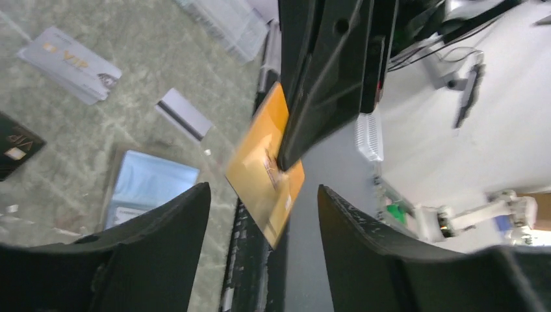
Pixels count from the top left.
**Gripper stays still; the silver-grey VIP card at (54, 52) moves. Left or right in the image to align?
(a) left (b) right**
b

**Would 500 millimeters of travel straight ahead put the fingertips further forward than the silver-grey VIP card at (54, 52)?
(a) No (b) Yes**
b

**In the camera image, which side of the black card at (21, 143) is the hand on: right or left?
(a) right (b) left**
a

